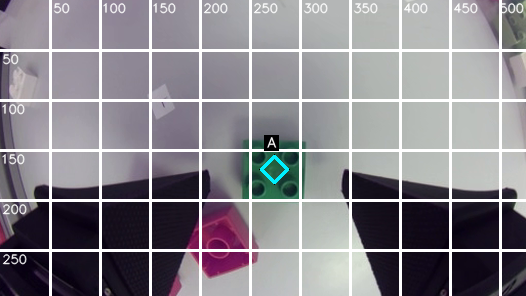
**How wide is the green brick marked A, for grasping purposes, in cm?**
That'd be about 3.1 centimetres.

